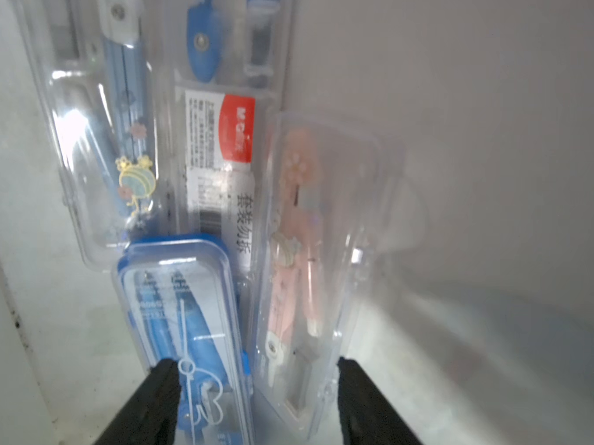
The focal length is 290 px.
**Question:** Is it more than 60 mm from the camera to the spot at pixel <511, 50>?
**Answer:** Yes.

**Question:** If I'm looking through this camera, how far away is the spot at pixel <333, 400> (millimetres)?
**Answer:** The camera is 168 mm from the spot at pixel <333, 400>.

**Question:** Work out how far the spot at pixel <333, 400> is from the spot at pixel <161, 443>. In millimetres, please.
**Answer:** Somewhere around 110 mm.

**Question:** Checking: how far is the spot at pixel <530, 204> from the spot at pixel <484, 46> (millimetres)?
**Answer:** About 43 mm apart.

